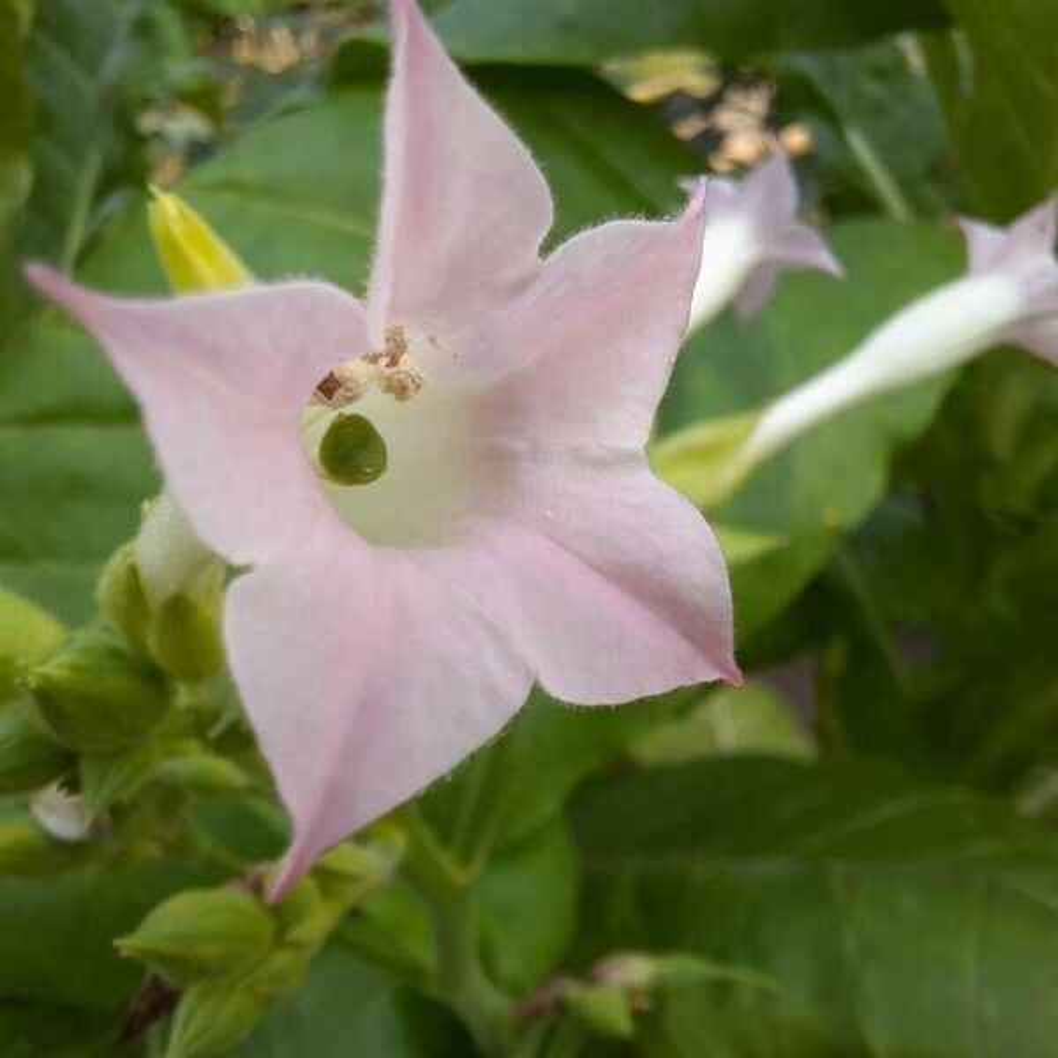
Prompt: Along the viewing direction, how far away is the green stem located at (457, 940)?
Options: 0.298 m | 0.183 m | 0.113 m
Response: 0.183 m

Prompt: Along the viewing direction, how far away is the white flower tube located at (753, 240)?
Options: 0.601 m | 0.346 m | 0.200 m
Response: 0.200 m

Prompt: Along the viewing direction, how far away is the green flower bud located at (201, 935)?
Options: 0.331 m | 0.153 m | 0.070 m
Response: 0.153 m

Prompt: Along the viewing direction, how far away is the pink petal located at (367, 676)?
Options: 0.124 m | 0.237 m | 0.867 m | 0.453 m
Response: 0.124 m

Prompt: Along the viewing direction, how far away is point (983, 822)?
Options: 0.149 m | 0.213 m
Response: 0.213 m

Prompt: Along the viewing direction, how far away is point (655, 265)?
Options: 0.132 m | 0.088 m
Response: 0.132 m

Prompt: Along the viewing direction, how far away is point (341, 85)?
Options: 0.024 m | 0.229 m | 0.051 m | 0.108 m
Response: 0.229 m

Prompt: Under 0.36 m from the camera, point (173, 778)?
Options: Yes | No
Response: Yes

